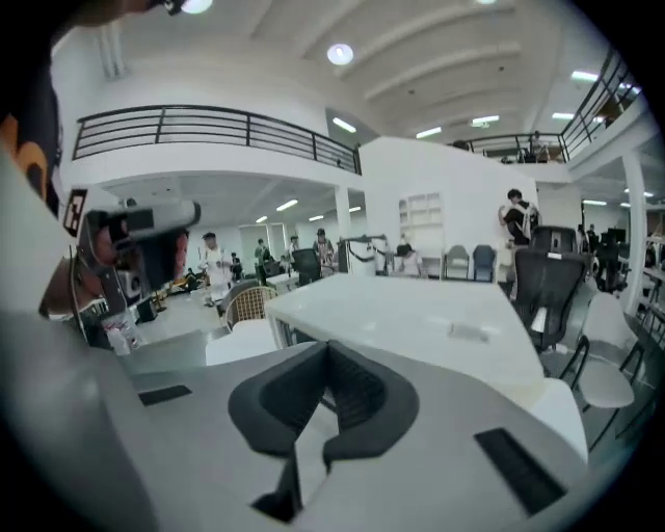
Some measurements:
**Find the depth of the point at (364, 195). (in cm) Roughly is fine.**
414 cm

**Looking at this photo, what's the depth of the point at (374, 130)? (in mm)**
4132 mm

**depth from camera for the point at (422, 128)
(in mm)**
4124 mm

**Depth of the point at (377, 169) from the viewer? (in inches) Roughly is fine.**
135 in

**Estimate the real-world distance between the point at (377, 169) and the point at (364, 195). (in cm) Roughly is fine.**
84 cm

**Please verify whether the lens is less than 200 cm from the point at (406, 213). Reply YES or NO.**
NO

